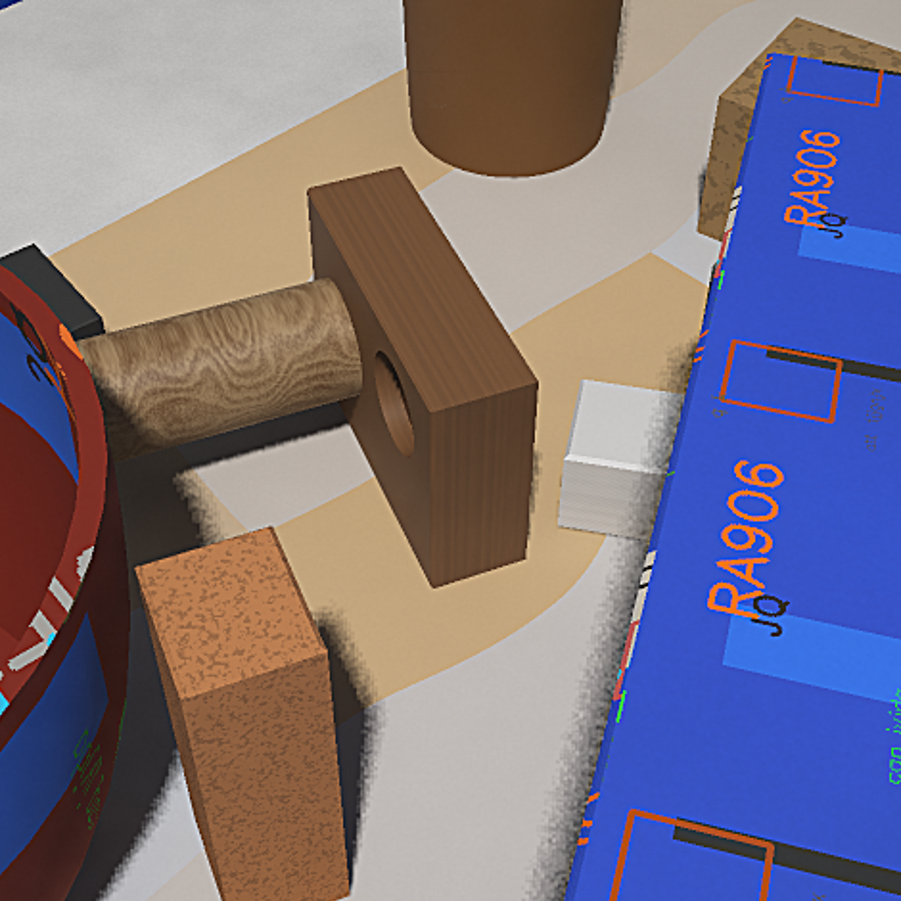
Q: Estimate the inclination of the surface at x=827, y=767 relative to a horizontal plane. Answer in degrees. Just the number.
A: 0
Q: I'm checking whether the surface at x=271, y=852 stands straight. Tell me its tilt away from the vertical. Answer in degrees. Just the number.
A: 0
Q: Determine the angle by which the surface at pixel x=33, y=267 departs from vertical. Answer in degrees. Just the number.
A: 90
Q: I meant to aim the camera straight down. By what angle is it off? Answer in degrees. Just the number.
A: 43
